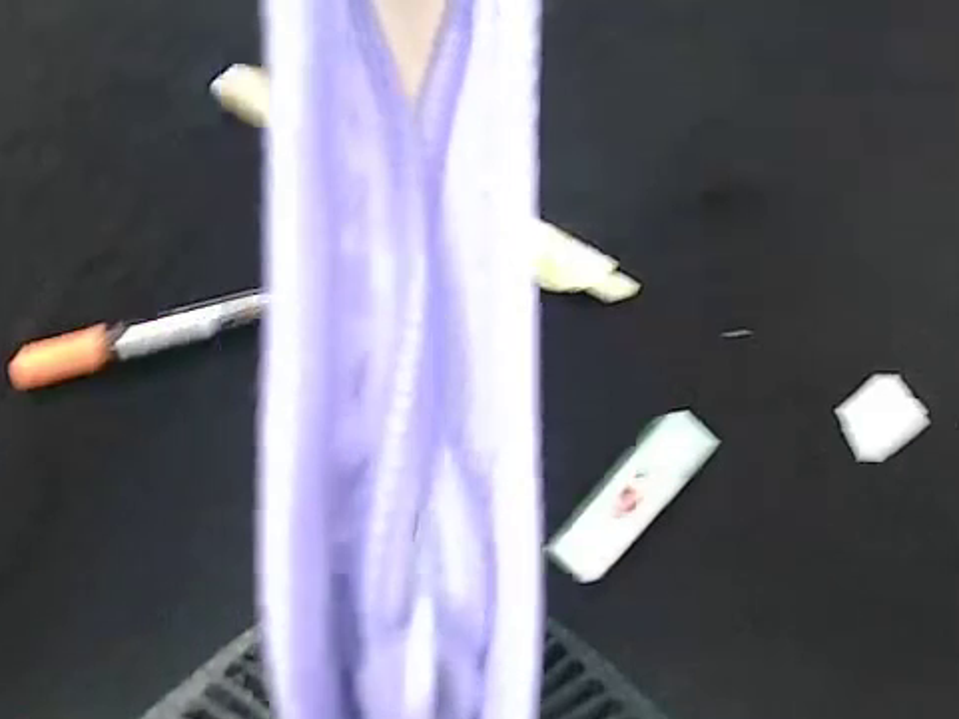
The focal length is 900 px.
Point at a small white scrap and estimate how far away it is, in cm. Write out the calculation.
Location: (882, 421)
Edges: (846, 441), (912, 392)
Apparent size = √((912 - 846)² + (441 - 392)²) = 82 px
True size ≈ 3.0 cm
Distance from the camera = focal length × true size / apparent size = 900 × 3.0 / 82 = 32.9 cm
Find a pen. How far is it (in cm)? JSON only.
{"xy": [138, 343], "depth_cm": 28.5}
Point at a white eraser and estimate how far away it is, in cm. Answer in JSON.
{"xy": [635, 492], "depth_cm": 29.2}
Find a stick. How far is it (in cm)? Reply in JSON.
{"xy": [583, 257], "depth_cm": 29.9}
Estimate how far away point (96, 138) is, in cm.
28.7
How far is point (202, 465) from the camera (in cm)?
28.7
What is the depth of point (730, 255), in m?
0.312
